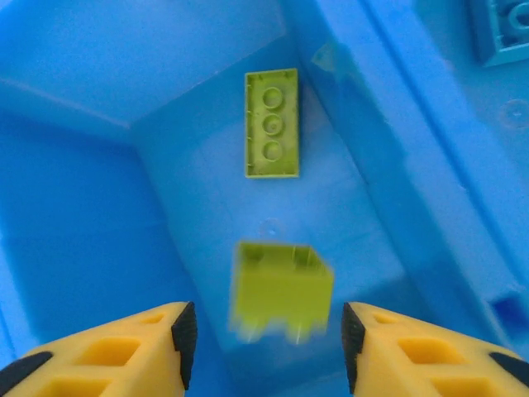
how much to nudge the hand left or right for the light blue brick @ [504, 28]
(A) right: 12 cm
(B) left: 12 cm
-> (A) right: 12 cm
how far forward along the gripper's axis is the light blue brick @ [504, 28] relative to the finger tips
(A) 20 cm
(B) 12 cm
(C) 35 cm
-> (B) 12 cm
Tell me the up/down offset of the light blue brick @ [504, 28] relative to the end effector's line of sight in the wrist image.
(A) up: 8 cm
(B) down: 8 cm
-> (A) up: 8 cm
